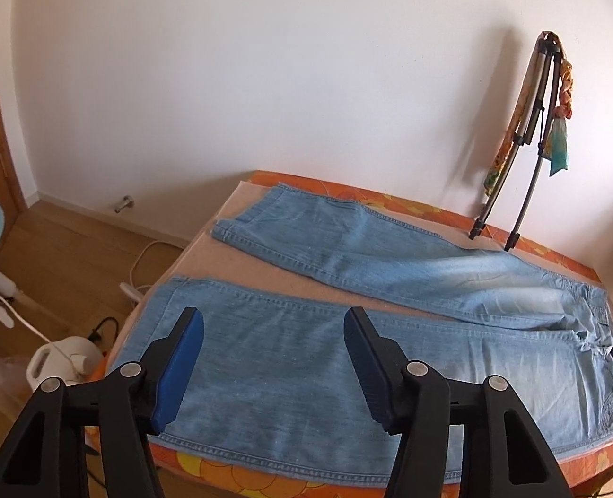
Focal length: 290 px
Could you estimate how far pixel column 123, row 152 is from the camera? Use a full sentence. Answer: The z-distance from the camera to pixel column 123, row 152 is 74.0 centimeters.
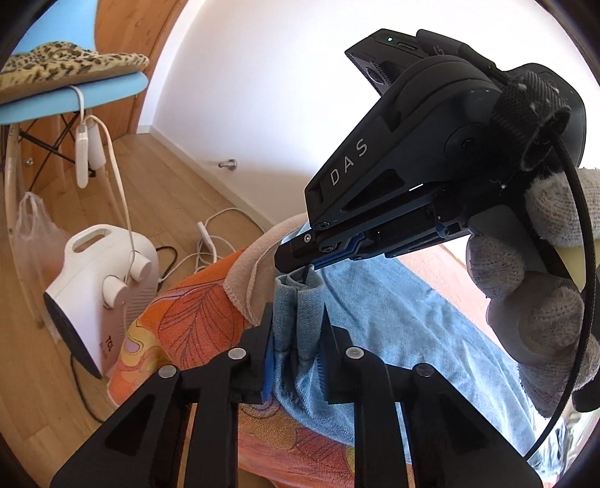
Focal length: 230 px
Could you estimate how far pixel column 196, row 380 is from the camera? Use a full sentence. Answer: The z-distance from the camera to pixel column 196, row 380 is 6.6 centimeters.
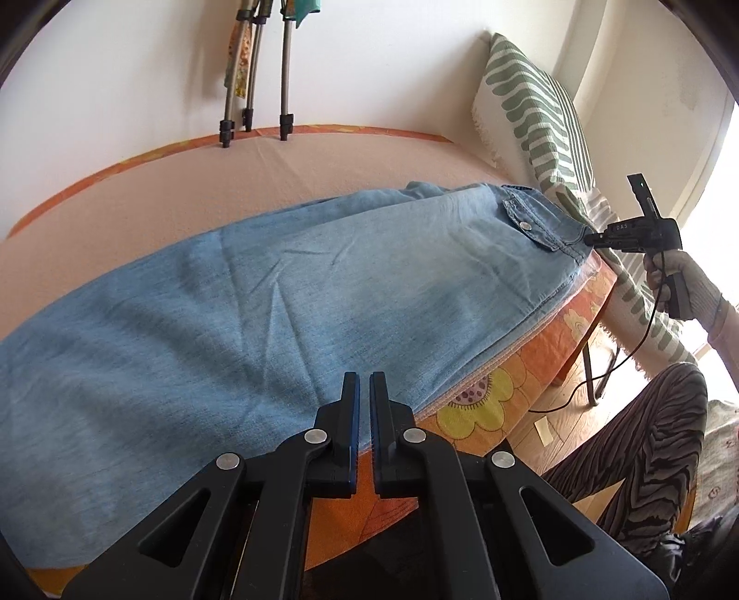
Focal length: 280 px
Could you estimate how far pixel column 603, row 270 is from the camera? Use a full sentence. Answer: The z-distance from the camera to pixel column 603, row 270 is 39.3 centimeters.
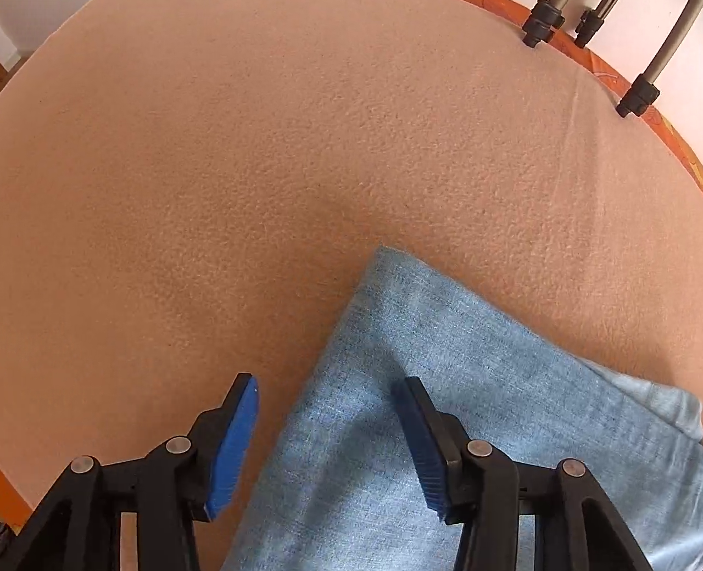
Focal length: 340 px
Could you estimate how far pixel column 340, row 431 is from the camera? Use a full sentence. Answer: The z-distance from the camera to pixel column 340, row 431 is 12.4 centimeters.
